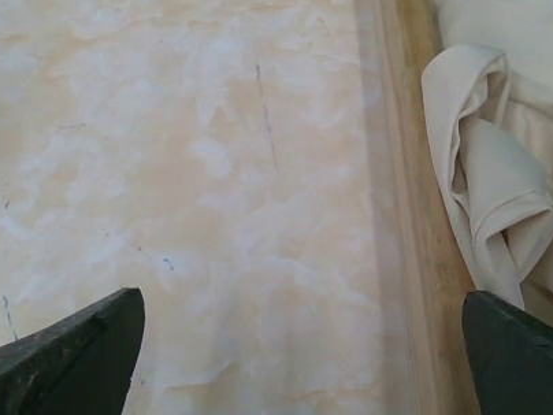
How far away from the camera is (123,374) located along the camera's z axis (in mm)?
139

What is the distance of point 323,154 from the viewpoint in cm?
25.0

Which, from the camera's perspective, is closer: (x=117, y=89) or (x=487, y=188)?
(x=487, y=188)

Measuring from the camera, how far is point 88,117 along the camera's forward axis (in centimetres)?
27.3

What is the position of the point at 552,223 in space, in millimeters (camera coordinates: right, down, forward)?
(80, 5, 149)

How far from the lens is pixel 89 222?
0.790ft

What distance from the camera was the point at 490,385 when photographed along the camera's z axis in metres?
0.123

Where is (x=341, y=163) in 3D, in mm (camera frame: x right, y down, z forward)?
(30, -20, 247)

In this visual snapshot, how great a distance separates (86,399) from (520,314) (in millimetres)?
100

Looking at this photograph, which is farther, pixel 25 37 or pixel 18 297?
pixel 25 37

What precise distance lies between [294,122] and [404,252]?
90 millimetres

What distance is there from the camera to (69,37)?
0.305 m

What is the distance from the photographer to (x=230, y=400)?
0.643 ft

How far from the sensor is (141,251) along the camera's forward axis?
0.759ft

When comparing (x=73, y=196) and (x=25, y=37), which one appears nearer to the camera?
(x=73, y=196)

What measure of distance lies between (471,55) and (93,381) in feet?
0.471

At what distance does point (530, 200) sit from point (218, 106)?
6.65 inches
